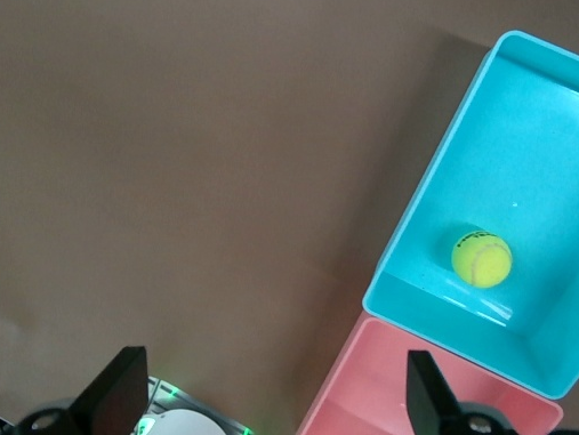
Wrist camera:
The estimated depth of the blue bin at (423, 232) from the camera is 21.8 in.
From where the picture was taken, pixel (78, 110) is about 24.2 in away.
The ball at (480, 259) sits 19.1 in from the camera.
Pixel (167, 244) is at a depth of 25.5 in.
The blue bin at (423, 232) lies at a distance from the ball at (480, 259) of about 3.4 in.
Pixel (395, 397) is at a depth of 25.0 in.
